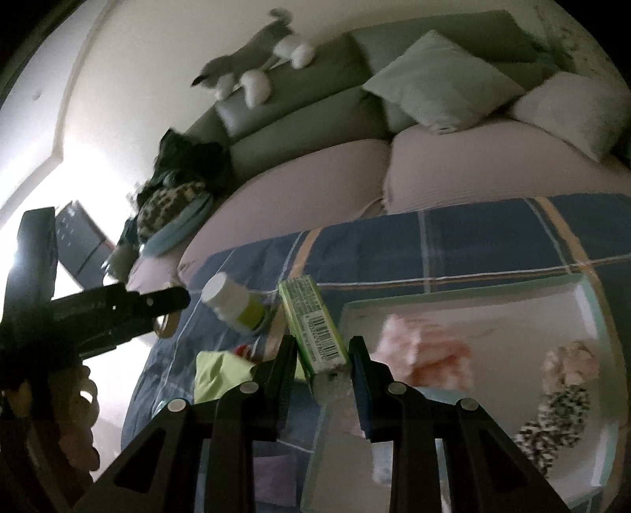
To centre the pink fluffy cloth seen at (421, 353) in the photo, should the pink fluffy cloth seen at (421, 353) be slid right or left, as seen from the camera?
left
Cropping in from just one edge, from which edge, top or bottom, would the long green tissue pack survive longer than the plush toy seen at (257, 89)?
top
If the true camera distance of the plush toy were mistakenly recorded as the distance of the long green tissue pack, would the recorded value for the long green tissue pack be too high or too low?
too high
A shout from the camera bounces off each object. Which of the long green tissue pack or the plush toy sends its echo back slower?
the plush toy
